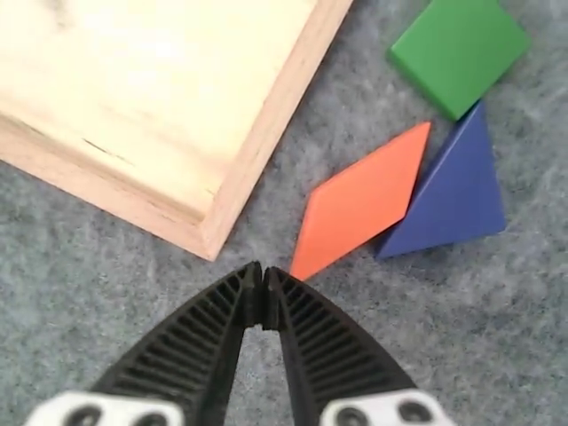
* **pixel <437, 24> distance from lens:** 0.138 m
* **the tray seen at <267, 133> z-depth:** 0.136 m
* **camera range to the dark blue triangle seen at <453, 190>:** 0.147 m
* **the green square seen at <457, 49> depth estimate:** 0.139 m
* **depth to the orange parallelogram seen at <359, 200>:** 0.144 m
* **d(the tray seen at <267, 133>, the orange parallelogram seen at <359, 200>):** 0.040 m
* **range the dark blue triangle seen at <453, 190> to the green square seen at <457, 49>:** 0.049 m
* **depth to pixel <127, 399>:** 0.075 m
